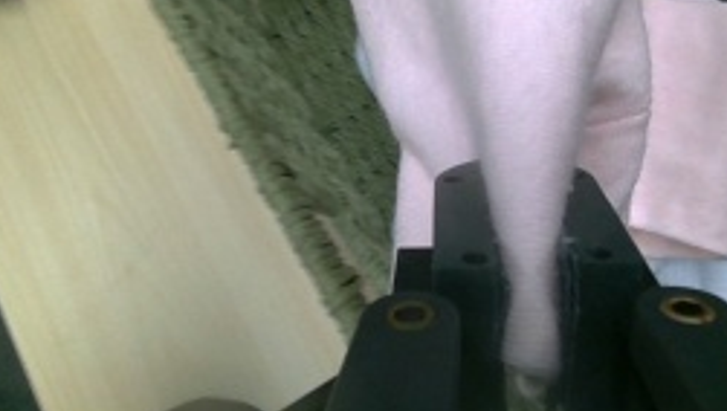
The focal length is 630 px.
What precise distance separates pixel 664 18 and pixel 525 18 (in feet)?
0.485

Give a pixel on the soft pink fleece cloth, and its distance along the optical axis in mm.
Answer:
[522,15], 85 mm

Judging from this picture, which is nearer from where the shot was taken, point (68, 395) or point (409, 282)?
point (409, 282)

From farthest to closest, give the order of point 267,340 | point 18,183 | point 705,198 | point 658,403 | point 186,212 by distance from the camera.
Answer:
point 18,183 > point 186,212 > point 267,340 > point 705,198 > point 658,403

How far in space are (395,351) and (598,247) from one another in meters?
0.032

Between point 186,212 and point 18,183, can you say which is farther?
point 18,183

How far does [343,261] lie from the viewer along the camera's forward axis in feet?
0.545

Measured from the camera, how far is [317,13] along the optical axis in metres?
0.292

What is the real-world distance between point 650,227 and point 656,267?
0.093ft

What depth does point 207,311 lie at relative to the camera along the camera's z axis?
0.300 m

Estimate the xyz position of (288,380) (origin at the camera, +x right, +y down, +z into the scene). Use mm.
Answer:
(-31, 75, 282)

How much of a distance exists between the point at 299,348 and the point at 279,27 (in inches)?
5.75

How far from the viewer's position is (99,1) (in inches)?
13.68

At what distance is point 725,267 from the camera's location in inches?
8.27

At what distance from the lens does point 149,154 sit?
322 mm

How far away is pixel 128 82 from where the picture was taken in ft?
1.092

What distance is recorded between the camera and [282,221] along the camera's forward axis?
0.158 metres

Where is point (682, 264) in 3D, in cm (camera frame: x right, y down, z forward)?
(11.3, 2.1, 21.2)
